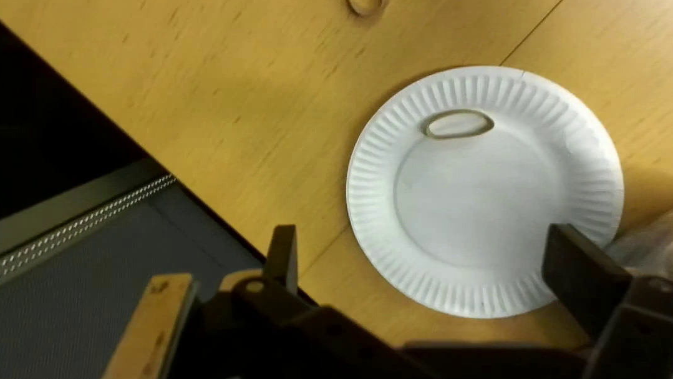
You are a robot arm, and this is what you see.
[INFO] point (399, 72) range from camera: 15.7 in
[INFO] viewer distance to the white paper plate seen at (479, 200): 16.2 in
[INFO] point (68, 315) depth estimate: 16.8 in
